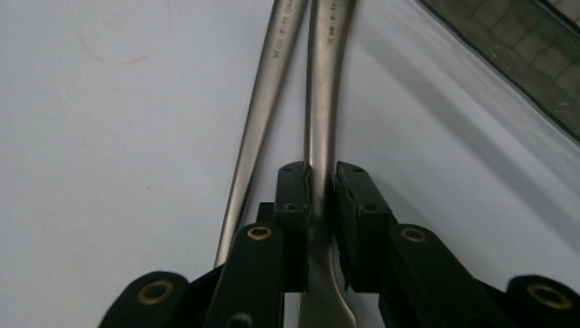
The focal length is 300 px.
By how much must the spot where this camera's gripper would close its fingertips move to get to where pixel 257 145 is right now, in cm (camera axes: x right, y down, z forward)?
(-2.1, -1.4, 0.2)

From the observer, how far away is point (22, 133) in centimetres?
11.8

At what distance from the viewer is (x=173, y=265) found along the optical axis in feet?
0.36

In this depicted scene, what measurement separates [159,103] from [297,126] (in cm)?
5.7

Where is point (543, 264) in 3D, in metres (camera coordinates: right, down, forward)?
(0.091, 0.036, 0.106)

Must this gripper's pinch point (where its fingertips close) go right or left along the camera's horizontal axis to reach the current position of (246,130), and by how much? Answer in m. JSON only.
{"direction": "left", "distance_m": 0.025}

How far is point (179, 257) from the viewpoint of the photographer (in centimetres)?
10.9

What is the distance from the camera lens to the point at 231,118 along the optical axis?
0.384 ft

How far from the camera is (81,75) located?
0.12m

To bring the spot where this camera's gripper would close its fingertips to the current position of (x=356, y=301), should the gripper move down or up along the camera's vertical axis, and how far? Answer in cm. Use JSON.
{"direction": "down", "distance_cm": 3.4}

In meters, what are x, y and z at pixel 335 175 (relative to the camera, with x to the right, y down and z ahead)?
(0.014, 0.004, 0.092)

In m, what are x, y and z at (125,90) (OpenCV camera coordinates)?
(-0.067, -0.030, 0.120)

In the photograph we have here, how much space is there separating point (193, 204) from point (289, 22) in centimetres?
7.9

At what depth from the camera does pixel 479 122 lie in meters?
0.12

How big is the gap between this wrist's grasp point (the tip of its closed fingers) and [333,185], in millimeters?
20

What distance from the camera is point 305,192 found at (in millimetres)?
80

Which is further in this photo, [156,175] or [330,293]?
[156,175]

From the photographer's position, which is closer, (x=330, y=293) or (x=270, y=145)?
(x=330, y=293)

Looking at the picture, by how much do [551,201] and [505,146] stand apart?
1.00 inches

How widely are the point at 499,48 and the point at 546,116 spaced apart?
33mm

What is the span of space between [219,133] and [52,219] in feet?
0.23

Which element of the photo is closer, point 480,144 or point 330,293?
point 330,293

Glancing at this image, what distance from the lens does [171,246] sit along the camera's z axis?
0.11m

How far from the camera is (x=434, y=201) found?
11.0 cm
